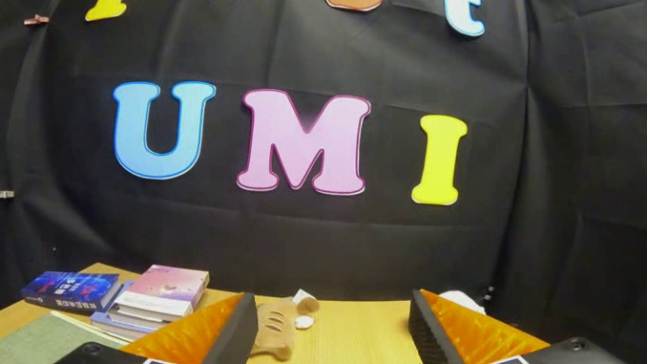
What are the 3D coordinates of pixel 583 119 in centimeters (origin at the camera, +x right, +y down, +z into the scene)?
(80.8, -21.6, 70.9)

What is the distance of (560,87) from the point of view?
0.786 metres

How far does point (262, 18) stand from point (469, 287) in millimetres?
1241

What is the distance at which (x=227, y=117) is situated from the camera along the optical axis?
0.829m

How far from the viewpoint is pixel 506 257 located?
99.6 centimetres

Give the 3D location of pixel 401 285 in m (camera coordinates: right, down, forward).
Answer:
(0.247, 0.389, 0.944)

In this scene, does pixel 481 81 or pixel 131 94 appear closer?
pixel 131 94

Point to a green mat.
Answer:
(31, 351)

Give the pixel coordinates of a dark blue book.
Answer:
(71,291)

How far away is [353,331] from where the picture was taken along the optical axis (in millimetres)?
653

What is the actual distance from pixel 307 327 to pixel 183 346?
643 mm

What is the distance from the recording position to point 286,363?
51.6 centimetres

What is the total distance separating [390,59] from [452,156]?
0.395 meters

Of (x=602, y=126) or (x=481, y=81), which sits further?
(x=481, y=81)

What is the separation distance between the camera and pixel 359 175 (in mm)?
891

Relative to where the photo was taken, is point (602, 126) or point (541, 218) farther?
point (541, 218)

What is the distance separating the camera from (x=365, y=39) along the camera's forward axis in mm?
845

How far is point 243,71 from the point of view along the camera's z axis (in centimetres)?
81.6

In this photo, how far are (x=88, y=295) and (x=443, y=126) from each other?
111.7 centimetres

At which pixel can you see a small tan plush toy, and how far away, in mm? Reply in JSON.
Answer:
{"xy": [277, 327], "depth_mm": 569}
